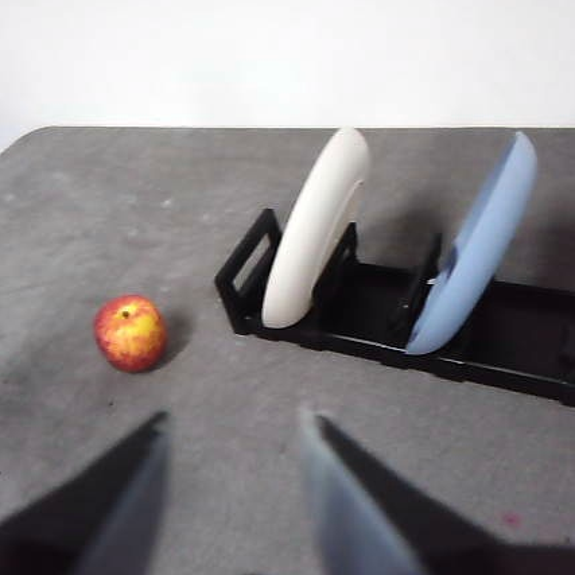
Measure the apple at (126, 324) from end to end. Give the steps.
Physical size ≈ 8.0 cm
Endpoints: (113, 298), (148, 368)
Size in the image = √((148 - 113)² + (368 - 298)²) = 78 px
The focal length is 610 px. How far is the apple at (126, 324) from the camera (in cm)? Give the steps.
Distance = focal length · physical size / size in the image = 610 · 8.0 / 78 = 62.6 cm
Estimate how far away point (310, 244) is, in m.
0.48
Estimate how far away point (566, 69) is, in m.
0.69
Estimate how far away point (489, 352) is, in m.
0.54
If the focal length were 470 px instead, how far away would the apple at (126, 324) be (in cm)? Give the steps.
Distance = focal length · physical size / size in the image = 470 · 8.0 / 78 = 48.2 cm
